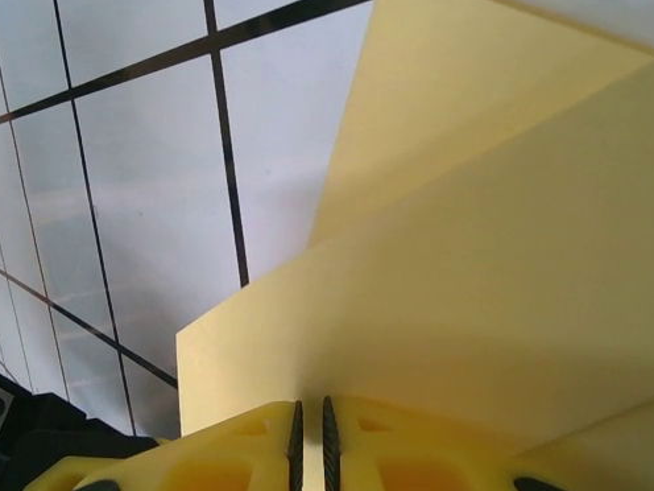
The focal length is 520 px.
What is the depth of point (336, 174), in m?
0.09
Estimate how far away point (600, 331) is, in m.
0.06
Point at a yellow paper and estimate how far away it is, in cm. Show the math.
Location: (538, 293)
Endpoints: (430, 185), (562, 436)
Apparent size = √((562 − 430)² + (436 − 185)²) = 284 px
True size ≈ 3.7 cm
Distance from the camera = focal length × true size ÷ apparent size = 520 × 3.7 ÷ 284 = 6.8 cm
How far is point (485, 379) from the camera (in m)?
0.07
